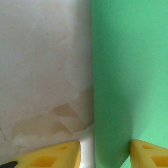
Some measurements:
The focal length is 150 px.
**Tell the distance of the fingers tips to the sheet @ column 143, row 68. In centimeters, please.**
5.5

